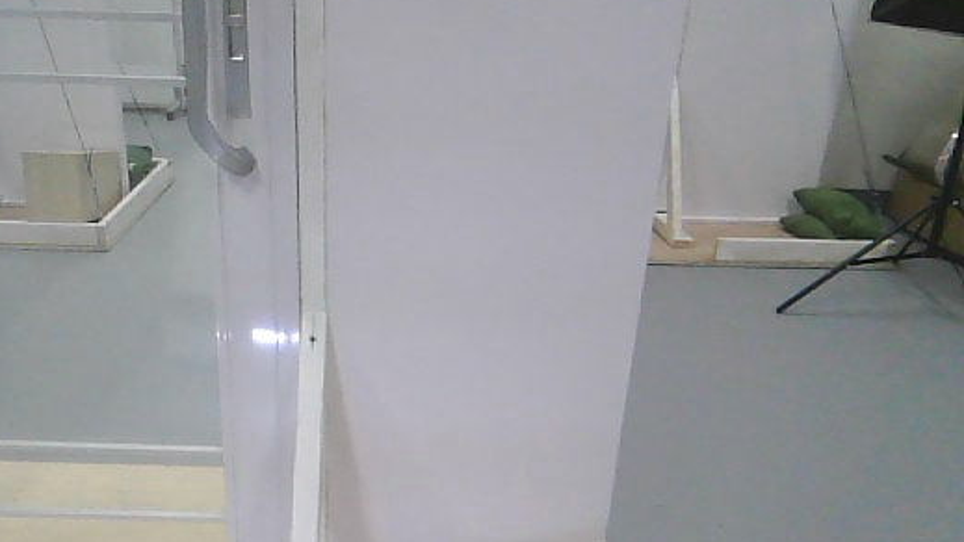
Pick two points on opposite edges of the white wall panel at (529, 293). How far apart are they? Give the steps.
Actual size ≈ 37.4 cm
Edge pixels: (329, 293), (641, 293)
Size in the image = 641 − 329 = 312 px
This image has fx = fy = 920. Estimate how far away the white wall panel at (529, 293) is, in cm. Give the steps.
Distance = focal length × actual size ÷ size in the image = 920 × 37.4 ÷ 312 = 110.3 cm
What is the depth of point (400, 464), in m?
1.233
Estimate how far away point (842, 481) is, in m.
1.939
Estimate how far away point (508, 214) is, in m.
1.094
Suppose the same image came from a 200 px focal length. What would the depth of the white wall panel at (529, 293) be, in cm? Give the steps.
Distance = focal length × actual size ÷ size in the image = 200 × 37.4 ÷ 312 = 24.0 cm
